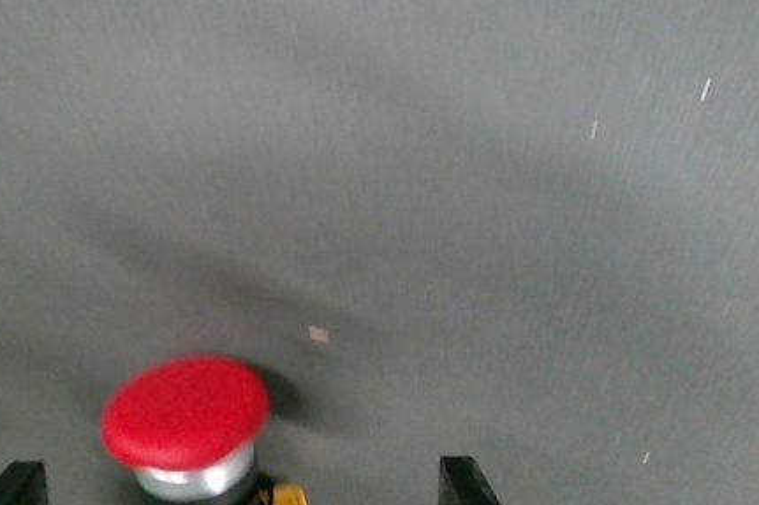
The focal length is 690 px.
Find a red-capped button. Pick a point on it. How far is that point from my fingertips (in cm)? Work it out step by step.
Where the fingertips would meet: pixel (246, 504), depth ≈ 16.4 cm
Red-capped button: pixel (184, 414), depth ≈ 15.9 cm
Ahead = object depth - fingertip depth = 15.9 - 16.4 = -0.5 cm
Right of the fingertips ≈ -1.4 cm
Down from the fingertips ≈ -2.3 cm
Distance = √(ahead² + right² + down²) = √((-0.5)² + (-1.4)² + (-2.3)²) = 2.7 cm
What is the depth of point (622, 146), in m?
0.155
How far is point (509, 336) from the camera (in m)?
0.173
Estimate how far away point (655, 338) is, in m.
0.171
